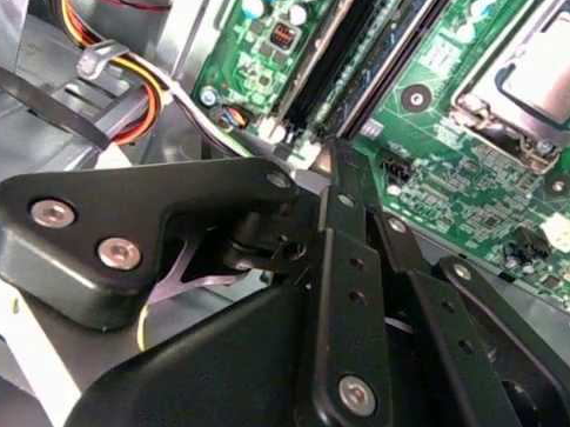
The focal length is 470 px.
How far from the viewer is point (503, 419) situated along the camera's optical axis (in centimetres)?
7.2

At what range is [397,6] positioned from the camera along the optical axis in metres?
0.163

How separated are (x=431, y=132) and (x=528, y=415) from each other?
0.405 ft

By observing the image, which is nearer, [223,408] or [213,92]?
[223,408]

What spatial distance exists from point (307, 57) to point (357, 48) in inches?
0.84

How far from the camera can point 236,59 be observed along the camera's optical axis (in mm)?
186

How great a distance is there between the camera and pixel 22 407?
0.183 metres

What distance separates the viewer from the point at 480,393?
2.98 inches

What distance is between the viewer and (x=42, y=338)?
0.071 meters

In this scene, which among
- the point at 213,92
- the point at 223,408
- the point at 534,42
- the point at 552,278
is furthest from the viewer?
the point at 552,278

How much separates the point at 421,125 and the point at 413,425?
14.1 centimetres

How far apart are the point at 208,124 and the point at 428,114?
91mm

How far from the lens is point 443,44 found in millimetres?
172

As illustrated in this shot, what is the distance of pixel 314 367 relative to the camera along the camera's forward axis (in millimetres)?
68

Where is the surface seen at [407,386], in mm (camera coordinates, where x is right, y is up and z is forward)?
(21, -30, 81)

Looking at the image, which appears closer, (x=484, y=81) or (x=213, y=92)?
(x=484, y=81)

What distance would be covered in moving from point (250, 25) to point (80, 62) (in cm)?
6.3

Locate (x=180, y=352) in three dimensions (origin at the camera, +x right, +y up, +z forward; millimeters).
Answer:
(-15, -20, 68)

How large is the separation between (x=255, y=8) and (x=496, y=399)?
146mm

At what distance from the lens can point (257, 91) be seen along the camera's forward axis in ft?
0.633

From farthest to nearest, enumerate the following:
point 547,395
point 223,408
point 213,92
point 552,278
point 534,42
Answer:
point 552,278 > point 213,92 > point 534,42 > point 547,395 > point 223,408

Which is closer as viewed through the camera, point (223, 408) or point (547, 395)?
point (223, 408)

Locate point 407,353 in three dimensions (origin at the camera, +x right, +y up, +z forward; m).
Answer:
(0.024, -0.027, 0.089)
